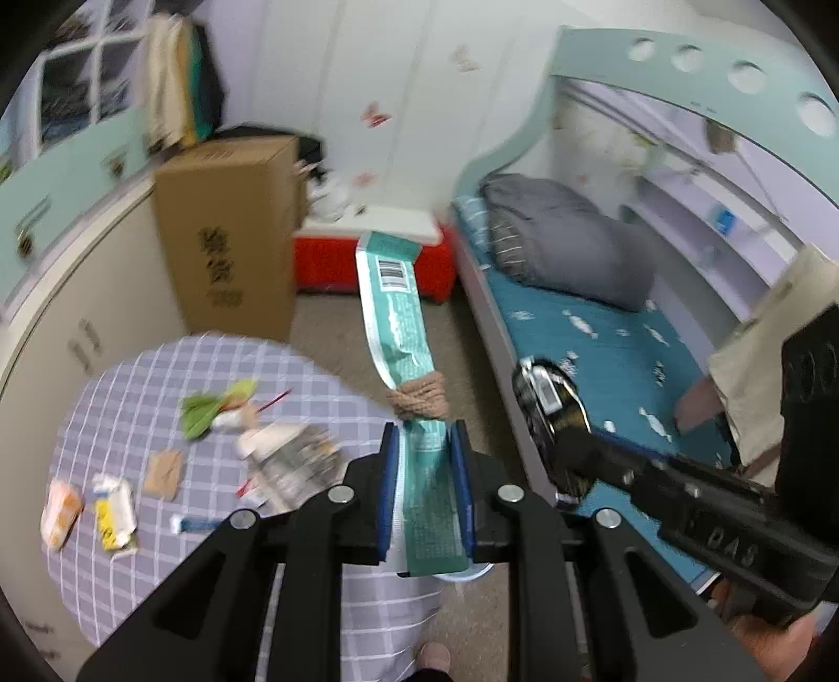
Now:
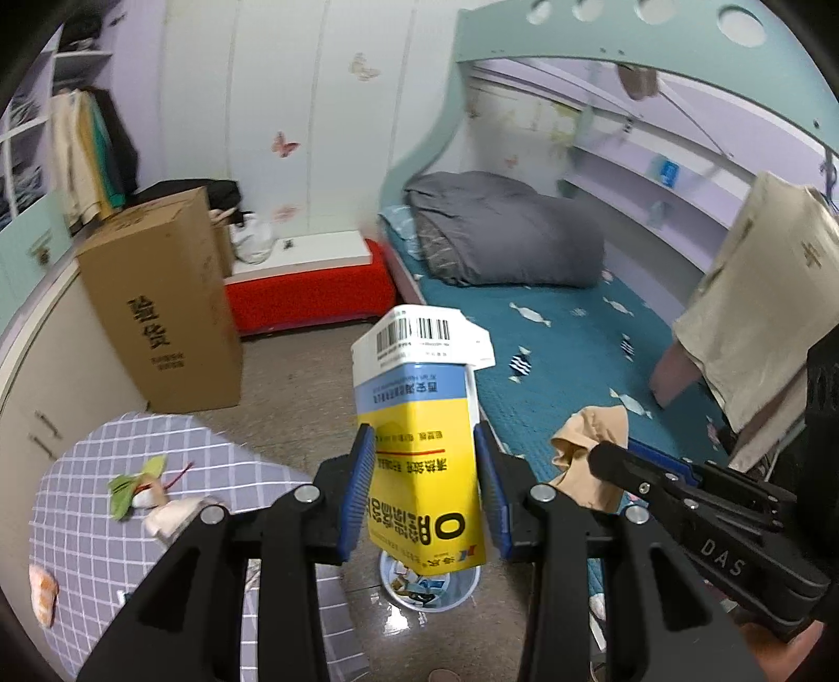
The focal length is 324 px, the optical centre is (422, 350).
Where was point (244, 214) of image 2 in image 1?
[324, 172]
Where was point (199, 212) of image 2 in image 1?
[289, 160]
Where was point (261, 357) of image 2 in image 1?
[313, 313]
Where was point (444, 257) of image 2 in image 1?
[513, 255]
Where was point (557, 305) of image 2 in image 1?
[605, 322]
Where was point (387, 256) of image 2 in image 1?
[453, 242]
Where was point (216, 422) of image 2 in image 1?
hidden
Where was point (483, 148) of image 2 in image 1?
[560, 160]
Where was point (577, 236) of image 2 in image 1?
[633, 262]
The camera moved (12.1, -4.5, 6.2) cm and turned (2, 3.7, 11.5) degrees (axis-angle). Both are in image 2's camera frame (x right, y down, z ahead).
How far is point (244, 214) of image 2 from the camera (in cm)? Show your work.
In image 1: (324, 172)
Lens distortion: too large to triangulate
Depth ≈ 126.0 cm
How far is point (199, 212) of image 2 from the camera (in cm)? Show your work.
In image 1: (289, 160)
Lens distortion: too large to triangulate
Depth ≈ 83.4 cm
